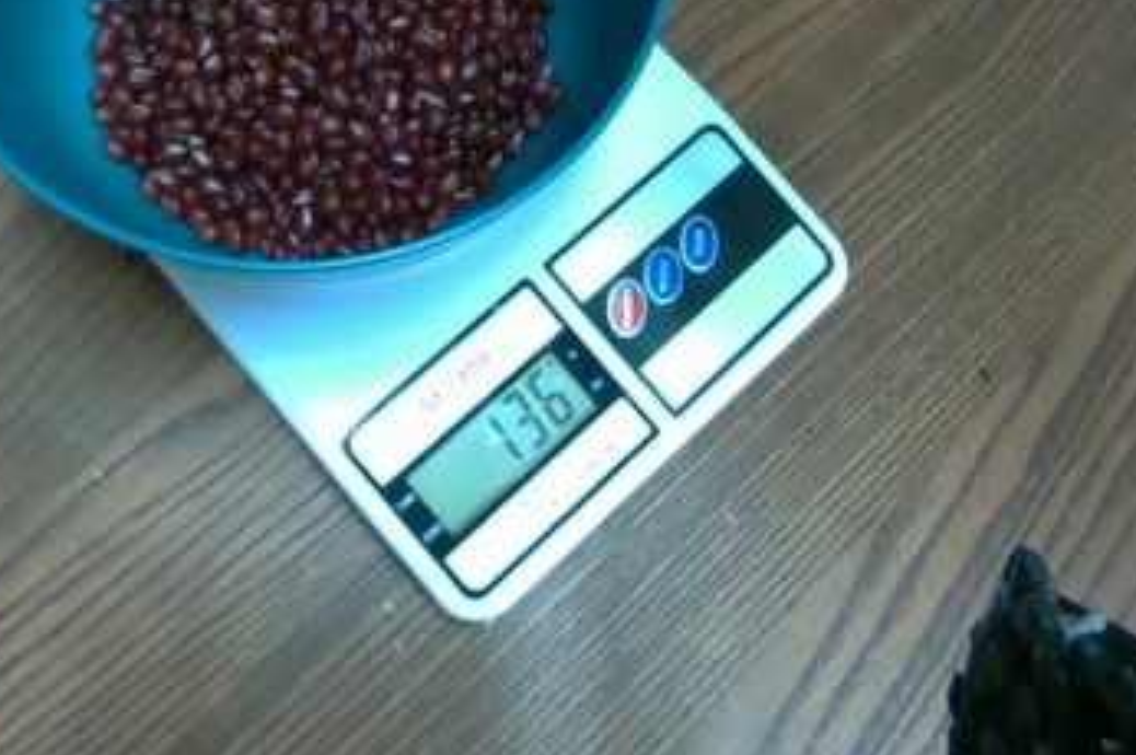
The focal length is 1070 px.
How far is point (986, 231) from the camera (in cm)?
32.9
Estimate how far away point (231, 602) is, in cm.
28.5
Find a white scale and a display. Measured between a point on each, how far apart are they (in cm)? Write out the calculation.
White scale: pixel (494, 372), depth ~ 28.9 cm
Display: pixel (517, 431), depth ~ 28.7 cm
Offset across the image ~ 1.7 cm
Depth offset = 28.9 - 28.7 = 0.2 cm
Straight-line distance = sqrt(offset across the image**2 + depth offset**2) = sqrt(1.7**2 + 0.2**2) = 1.7 cm
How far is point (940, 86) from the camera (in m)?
0.343
